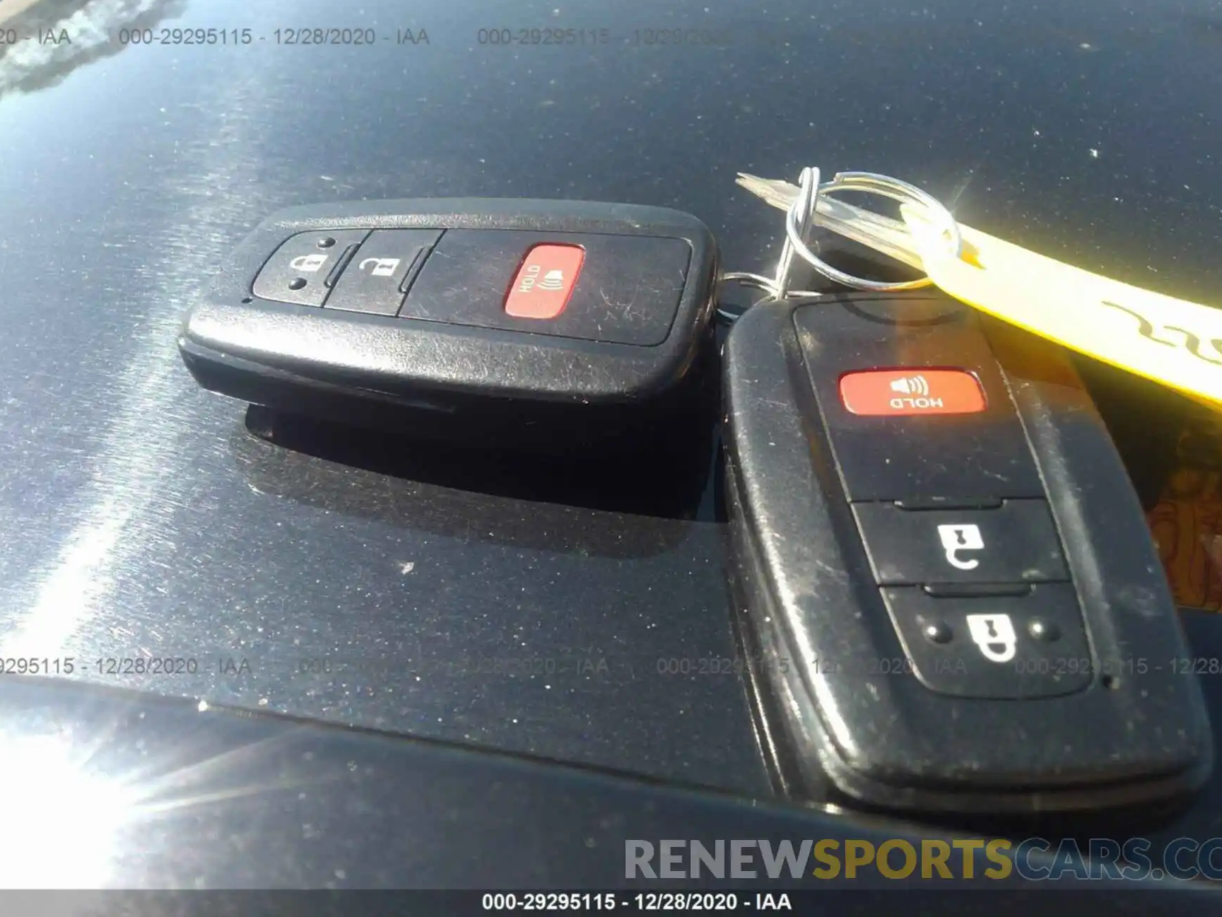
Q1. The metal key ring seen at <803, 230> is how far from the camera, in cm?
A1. Roughly 17.1 centimeters from the viewpoint.

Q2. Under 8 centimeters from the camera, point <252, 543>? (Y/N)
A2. N

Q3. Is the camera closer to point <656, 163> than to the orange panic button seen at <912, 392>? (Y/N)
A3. N

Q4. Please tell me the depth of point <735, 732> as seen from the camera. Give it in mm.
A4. I'd say 136 millimeters.

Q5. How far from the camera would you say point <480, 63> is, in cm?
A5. Maybe 22.5 centimeters.

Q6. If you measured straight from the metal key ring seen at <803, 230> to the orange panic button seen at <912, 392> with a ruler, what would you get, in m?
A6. approx 0.033 meters

